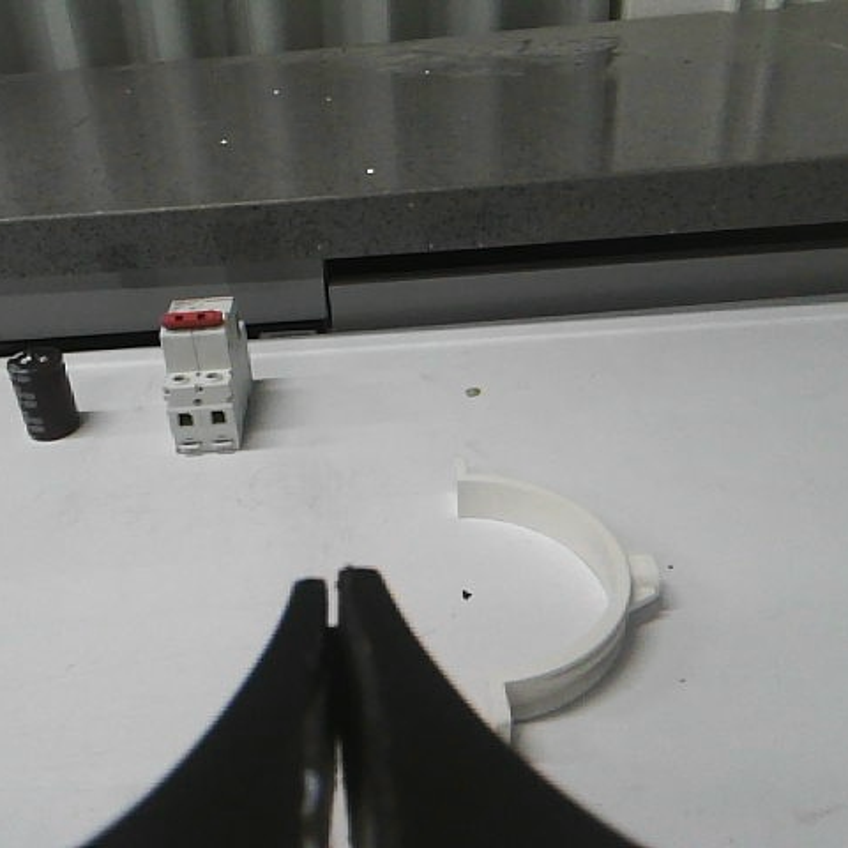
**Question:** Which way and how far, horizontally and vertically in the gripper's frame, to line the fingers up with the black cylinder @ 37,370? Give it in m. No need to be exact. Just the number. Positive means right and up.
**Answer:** -0.16, -0.08

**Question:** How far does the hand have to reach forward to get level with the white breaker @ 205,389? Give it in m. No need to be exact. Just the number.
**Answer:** 0.33

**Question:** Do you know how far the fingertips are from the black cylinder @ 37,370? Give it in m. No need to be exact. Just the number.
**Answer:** 0.40

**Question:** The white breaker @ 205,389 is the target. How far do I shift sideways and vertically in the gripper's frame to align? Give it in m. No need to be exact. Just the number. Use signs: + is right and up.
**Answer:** -0.07, -0.08

